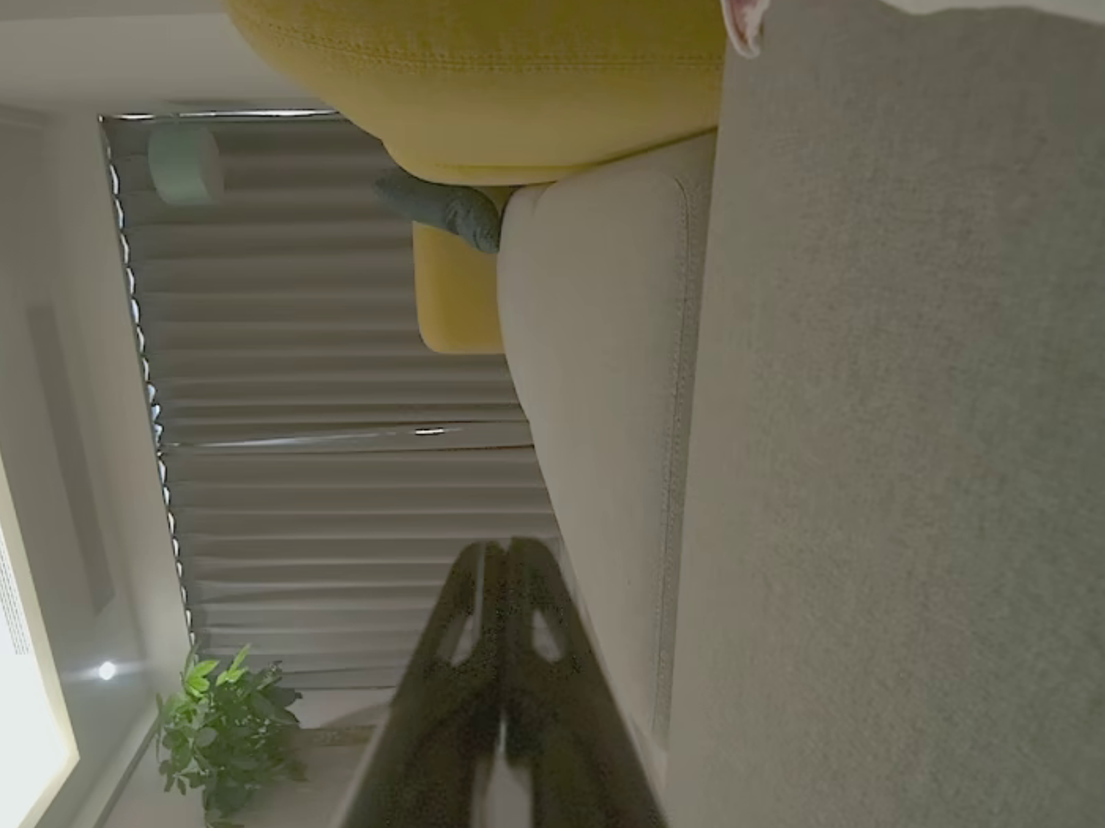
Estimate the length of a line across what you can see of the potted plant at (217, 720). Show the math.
True size ≈ 65.8 cm
Edges: (183, 676), (267, 784)
Size in pixels = √((267 - 183)² + (784 - 676)²) = 137 px
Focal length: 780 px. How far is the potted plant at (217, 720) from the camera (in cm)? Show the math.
Depth = focal length · true size / size in pixels = 780 · 65.8 / 137 = 374.6 cm
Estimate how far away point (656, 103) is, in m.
0.54
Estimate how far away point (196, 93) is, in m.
2.85
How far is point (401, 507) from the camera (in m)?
4.10
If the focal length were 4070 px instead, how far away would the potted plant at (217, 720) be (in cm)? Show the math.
Depth = focal length · true size / size in pixels = 4070 · 65.8 / 137 = 1954.8 cm
